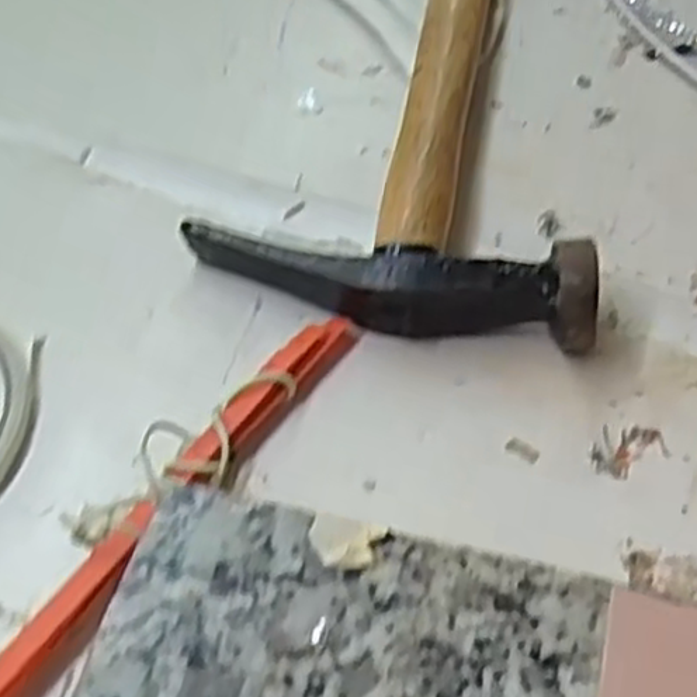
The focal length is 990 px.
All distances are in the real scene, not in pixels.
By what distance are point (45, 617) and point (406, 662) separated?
0.098 meters

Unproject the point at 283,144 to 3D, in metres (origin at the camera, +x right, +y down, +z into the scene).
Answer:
(-0.026, -0.081, 0.393)

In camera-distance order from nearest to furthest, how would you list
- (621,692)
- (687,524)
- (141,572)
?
(621,692) < (141,572) < (687,524)

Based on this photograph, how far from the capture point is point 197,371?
12.74 inches

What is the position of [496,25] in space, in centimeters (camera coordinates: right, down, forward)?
(6.6, -14.4, 43.2)

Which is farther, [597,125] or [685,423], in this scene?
[597,125]

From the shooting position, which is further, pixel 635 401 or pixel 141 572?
pixel 635 401

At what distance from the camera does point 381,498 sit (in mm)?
292

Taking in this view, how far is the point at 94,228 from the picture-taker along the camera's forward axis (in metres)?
0.362

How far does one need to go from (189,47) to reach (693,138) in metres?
0.219

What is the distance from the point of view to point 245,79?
0.422 m

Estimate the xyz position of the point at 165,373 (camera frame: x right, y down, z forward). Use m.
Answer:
(-0.058, 0.008, 0.323)

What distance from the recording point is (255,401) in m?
0.304

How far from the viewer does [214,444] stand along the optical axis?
29.6cm

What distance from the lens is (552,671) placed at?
0.771 feet

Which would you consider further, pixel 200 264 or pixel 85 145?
pixel 85 145

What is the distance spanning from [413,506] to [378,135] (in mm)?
167

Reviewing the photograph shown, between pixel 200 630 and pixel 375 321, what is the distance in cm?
11.8

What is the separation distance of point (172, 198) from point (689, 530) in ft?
0.707

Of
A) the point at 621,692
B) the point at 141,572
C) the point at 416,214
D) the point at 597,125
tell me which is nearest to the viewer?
the point at 621,692

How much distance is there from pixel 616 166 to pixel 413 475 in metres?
0.163

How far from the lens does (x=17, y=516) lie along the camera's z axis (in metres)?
0.295

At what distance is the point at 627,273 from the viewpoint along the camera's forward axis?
0.345 metres
